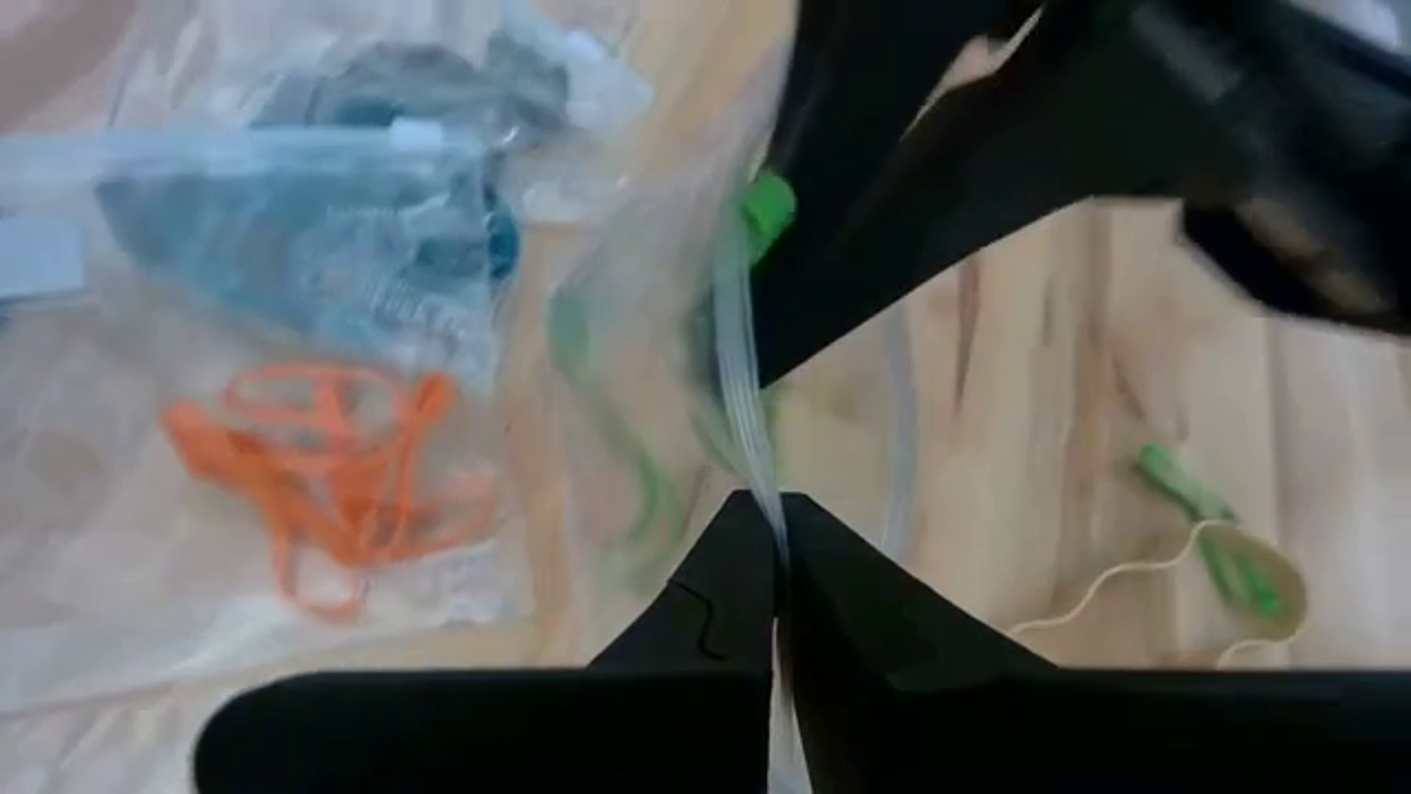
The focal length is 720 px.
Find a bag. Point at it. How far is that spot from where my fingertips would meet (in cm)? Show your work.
Where the fingertips would meet: pixel (777, 528), depth ≈ 11.0 cm
Bag: pixel (261, 503), depth ≈ 21.2 cm
Forward = object depth - fingertip depth = 21.2 - 11.0 = 10.2 cm
Right of the fingertips ≈ -14.5 cm
Down from the fingertips ≈ 1.1 cm
Distance = sqrt(forward^2 + right^2 + down^2) = sqrt(10.2^2 + (-14.5)^2 + 1.1^2) = 17.8 cm
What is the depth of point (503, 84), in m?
0.259
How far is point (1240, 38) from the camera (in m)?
0.097
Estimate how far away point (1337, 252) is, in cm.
11.5
